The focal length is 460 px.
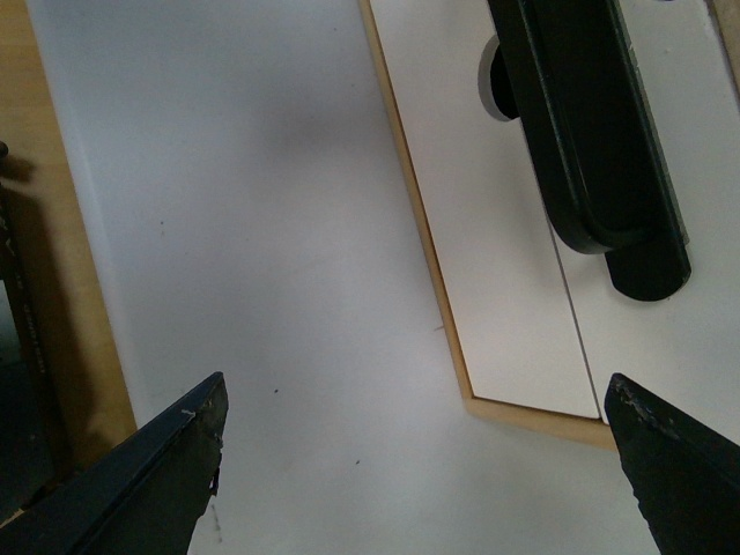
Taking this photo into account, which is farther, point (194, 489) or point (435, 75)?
point (435, 75)

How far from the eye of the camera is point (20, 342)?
0.746 meters

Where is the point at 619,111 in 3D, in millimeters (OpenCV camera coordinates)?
(85, -59, 156)

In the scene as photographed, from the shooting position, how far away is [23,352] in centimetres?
75.4

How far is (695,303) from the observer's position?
153 millimetres

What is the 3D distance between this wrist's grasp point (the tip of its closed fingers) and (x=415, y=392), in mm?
208

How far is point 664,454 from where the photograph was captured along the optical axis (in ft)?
0.271

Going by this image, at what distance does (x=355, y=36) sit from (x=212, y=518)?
0.318 m

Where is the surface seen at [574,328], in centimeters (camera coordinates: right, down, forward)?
(9.1, 2.0, 20.4)

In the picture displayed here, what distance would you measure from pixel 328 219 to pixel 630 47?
7.31 inches

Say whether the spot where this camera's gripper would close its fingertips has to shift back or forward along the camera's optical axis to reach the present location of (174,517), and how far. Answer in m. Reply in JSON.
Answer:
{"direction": "back", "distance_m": 0.022}

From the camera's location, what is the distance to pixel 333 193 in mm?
299

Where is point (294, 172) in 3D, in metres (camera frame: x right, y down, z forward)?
(-0.048, -0.070, 0.291)

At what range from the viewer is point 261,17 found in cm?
29.7

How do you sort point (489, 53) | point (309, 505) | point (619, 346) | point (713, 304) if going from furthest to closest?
point (309, 505) > point (489, 53) > point (619, 346) > point (713, 304)

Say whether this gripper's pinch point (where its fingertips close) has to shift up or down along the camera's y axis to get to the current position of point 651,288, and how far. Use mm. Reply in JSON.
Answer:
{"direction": "up", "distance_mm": 21}

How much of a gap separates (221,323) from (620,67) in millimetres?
223

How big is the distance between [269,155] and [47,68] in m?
0.125

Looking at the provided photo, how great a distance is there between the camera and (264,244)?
10.94 inches

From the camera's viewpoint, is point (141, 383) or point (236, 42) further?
point (236, 42)

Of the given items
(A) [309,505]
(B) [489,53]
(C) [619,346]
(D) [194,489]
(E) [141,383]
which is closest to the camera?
(D) [194,489]

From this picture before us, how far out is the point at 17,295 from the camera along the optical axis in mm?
801

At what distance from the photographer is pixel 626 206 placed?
0.153m

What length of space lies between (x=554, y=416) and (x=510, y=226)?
98 mm

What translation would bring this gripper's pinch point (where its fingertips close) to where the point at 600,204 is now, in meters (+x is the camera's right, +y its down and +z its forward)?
(0.069, -0.049, 0.052)

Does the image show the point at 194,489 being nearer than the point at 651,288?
Yes

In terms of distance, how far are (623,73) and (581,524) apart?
0.317m
